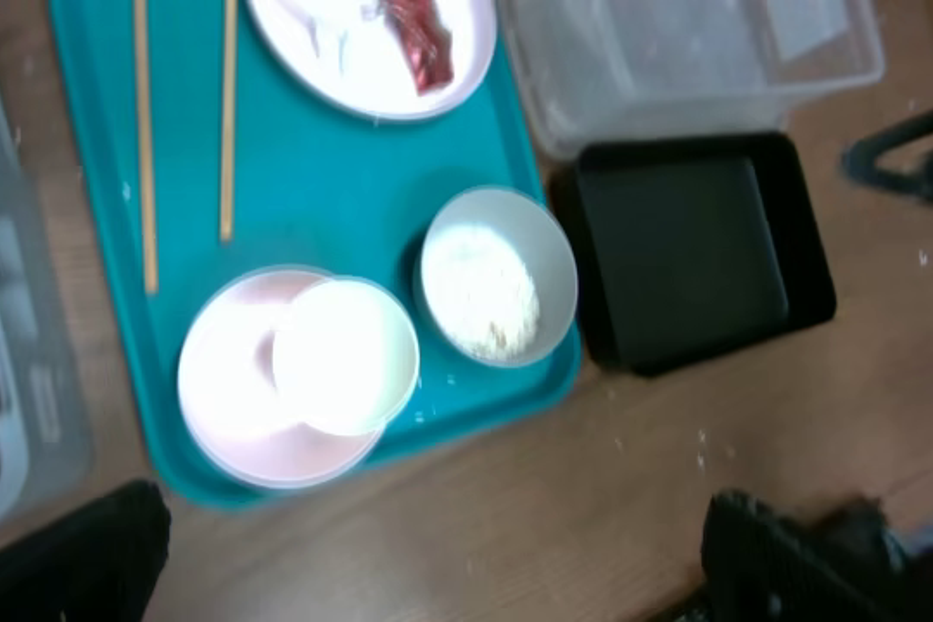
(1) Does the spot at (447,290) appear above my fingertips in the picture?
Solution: Yes.
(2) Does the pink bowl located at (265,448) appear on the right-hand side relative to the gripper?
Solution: No.
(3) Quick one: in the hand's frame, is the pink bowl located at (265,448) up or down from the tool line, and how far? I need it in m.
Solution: 0.136 m down.
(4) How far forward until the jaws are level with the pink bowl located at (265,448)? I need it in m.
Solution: About 0.179 m.
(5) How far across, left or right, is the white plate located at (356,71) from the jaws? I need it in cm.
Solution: 5.7 cm left.
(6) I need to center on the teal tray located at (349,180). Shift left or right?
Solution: Left.
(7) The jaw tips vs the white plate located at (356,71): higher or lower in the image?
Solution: Lower.
